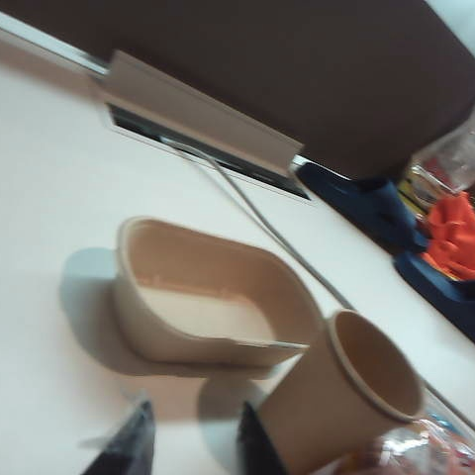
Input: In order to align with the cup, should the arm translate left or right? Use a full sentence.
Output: The side of the gripper that the cup is on is the right.
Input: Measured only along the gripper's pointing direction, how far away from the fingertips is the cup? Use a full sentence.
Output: Counting only the direction the gripper points, the cup is ahead of the jaw tips by 0.110 m.
